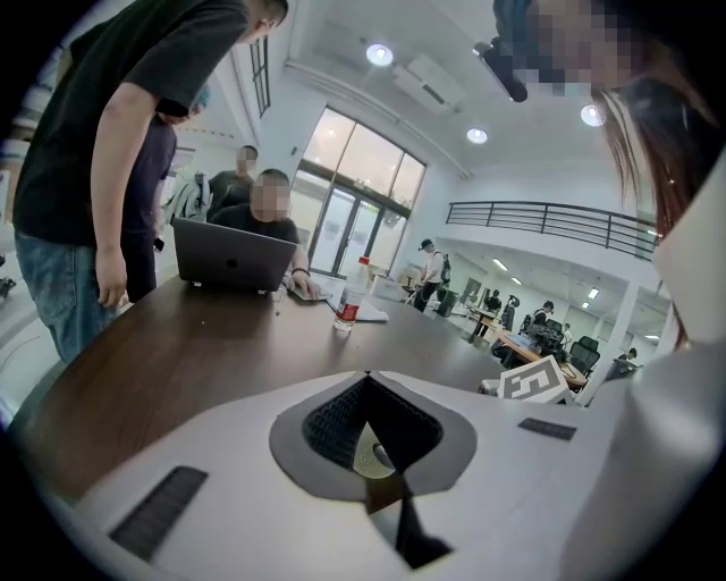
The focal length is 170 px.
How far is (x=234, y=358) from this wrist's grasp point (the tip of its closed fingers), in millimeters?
298

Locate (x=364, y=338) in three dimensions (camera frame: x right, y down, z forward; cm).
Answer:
(-0.6, 15.6, 50.7)

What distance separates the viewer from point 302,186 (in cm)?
360.6

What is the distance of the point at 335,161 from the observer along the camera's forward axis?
12.089 feet

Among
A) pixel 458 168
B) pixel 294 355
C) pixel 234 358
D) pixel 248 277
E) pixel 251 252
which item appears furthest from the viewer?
pixel 458 168

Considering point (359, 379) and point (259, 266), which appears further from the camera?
point (259, 266)

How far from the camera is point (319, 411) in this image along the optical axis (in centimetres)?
6.3

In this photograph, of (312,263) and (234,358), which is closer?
(234,358)

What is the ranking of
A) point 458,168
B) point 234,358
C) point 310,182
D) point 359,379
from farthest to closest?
point 458,168 > point 310,182 > point 234,358 > point 359,379

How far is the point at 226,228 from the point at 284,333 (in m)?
0.281

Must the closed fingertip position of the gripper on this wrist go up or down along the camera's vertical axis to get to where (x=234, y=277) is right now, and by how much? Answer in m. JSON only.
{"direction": "up", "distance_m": 0.082}

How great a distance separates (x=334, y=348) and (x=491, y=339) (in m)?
4.414

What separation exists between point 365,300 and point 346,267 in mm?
3942

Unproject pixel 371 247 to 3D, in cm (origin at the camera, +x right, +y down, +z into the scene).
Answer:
(14.2, -112.7, 481.2)

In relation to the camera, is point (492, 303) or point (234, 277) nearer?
point (234, 277)

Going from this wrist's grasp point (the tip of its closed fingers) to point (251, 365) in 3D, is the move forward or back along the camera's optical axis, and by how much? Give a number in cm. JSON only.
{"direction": "forward", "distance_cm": 14.8}

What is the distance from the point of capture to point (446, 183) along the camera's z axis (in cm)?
481.0

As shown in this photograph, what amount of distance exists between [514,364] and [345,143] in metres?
5.410

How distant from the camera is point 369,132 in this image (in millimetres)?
3718

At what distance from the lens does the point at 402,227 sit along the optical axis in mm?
4991

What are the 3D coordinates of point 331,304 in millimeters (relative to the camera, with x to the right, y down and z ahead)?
(-135, 67, 657)

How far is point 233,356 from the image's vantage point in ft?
0.838

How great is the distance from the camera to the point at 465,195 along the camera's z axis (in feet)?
15.230

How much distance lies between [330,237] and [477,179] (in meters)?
4.868

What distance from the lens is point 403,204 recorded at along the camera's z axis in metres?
4.763

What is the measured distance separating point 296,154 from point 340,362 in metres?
4.390

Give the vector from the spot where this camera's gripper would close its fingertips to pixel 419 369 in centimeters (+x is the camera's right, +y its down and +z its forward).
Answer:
(13.7, 17.2, 32.5)
